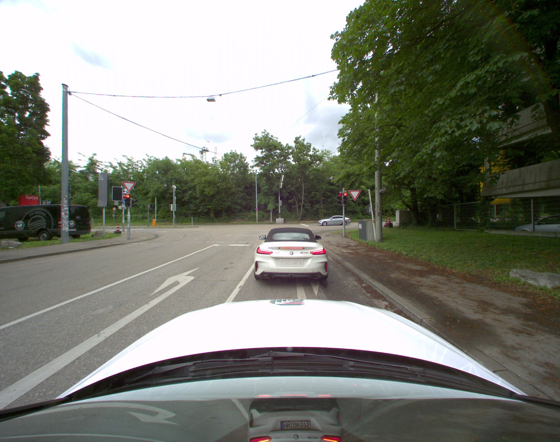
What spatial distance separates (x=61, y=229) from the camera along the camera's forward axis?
39.2ft

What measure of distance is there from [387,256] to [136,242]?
1514 centimetres

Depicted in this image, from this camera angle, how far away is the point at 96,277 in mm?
5593

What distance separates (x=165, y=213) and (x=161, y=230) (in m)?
18.8

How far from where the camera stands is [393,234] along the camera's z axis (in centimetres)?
1321

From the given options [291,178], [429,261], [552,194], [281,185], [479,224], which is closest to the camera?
[429,261]

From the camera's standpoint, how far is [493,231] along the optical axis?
1191 cm

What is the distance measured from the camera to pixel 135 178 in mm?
44235

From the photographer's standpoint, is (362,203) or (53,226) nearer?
(53,226)

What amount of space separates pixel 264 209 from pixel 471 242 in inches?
1424

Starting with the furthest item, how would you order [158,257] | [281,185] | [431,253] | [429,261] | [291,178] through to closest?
[291,178], [281,185], [158,257], [431,253], [429,261]

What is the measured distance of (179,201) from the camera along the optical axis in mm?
43735

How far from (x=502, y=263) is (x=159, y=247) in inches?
539

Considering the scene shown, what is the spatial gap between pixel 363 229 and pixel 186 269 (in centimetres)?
987

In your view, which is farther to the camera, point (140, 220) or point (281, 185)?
point (140, 220)

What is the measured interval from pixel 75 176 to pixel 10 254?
48.8m

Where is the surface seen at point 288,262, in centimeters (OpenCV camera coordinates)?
(10, 96, 473)

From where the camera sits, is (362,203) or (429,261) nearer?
(429,261)

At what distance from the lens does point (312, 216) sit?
41451 millimetres

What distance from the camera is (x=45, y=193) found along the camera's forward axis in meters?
38.7

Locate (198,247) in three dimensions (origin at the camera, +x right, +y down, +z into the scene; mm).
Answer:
(-4558, 1450, 11167)

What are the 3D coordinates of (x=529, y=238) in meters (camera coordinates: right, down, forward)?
(9.91, 0.75, 8.44)

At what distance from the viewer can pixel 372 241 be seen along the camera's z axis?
1128 centimetres
